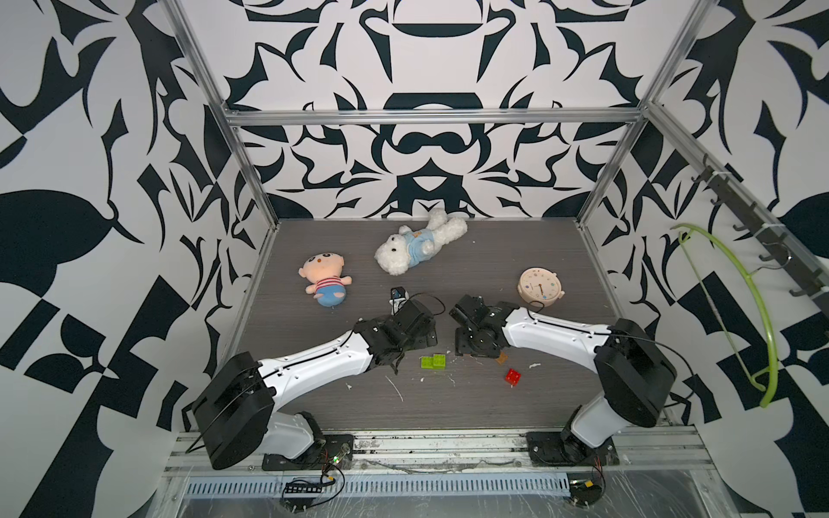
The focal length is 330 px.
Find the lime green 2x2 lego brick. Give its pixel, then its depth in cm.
(440, 360), 86.8 cm
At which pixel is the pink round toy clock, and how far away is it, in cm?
(536, 285), 101.7 cm
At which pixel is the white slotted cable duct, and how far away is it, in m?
(351, 484), 0.714 m
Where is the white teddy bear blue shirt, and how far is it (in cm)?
(398, 253), 102.0 cm
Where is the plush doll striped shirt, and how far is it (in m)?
(325, 270), 0.989 m
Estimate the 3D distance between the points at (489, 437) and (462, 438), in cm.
6.7
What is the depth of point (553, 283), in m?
1.025
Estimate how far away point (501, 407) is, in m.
0.824
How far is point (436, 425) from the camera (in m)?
0.795
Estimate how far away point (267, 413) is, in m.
0.409
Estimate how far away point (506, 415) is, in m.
0.812
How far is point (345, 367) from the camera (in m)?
0.532
